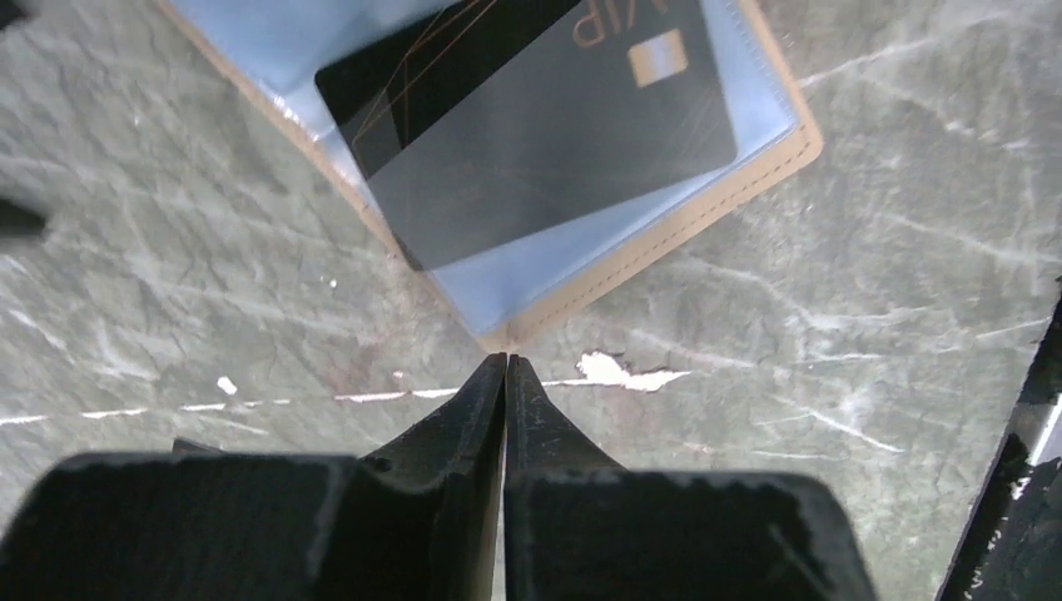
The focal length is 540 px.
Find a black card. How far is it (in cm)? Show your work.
Location: (525, 112)
Opposite edges: (359, 166), (709, 43)
Size in the image = √((709 - 359)² + (166 - 43)²) = 371 px
Physical size ≈ 8.7 cm
Distance = focal length · physical size / size in the image = 540 · 8.7 / 371 = 12.7 cm
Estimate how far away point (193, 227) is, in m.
0.154
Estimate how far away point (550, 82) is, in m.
0.121
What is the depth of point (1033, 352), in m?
0.159
